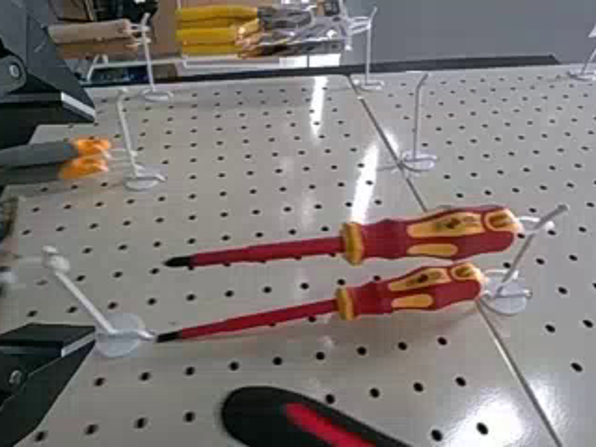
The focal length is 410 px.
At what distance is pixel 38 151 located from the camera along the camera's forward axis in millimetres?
355

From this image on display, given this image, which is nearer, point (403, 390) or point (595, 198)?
point (403, 390)

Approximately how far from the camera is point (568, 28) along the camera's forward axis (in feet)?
4.239

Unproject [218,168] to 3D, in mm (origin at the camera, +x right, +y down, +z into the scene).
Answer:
(-83, -57, 415)

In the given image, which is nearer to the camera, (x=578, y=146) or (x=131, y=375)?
(x=131, y=375)

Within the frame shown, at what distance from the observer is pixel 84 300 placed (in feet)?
0.946

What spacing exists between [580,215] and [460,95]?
0.765 ft

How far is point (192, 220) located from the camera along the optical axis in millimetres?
360

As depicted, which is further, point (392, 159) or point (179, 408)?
point (392, 159)

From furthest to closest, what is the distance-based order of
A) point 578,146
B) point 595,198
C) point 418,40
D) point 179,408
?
point 418,40
point 578,146
point 595,198
point 179,408

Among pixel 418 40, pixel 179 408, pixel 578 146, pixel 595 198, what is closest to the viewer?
pixel 179 408

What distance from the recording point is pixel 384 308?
278mm

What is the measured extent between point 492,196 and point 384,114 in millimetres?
171

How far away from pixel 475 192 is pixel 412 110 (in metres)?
0.160

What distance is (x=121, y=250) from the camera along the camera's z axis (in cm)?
33.1

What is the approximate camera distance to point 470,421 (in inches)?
9.97

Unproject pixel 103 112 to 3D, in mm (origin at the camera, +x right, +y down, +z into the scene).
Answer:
(-242, -138, 484)

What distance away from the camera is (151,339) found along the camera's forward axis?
0.903ft

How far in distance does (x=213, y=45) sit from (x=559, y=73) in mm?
499

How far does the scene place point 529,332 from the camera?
0.298 m

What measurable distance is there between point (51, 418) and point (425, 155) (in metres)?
0.400

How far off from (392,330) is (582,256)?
185 mm

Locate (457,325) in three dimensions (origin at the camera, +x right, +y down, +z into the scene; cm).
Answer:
(11.4, 7.3, 30.0)
